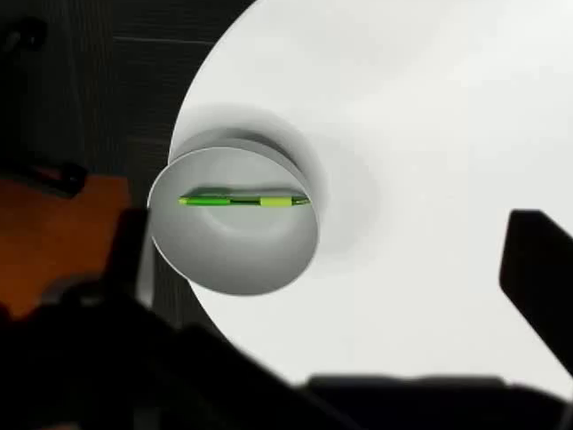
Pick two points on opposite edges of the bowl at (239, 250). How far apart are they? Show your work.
Real size ~ 15.5 cm
Edge pixels: (213, 144), (252, 294)
Size in pixels = sqrt((252 - 213)**2 + (294 - 144)**2) = 155 px
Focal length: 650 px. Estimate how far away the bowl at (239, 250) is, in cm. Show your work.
Depth = focal length * real size / size in pixels = 650 * 15.5 / 155 = 65.0 cm
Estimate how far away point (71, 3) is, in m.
1.454
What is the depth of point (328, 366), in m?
0.754
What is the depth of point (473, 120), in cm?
58.9
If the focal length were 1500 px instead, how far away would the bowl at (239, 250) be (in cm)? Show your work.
Depth = focal length * real size / size in pixels = 1500 * 15.5 / 155 = 150.0 cm
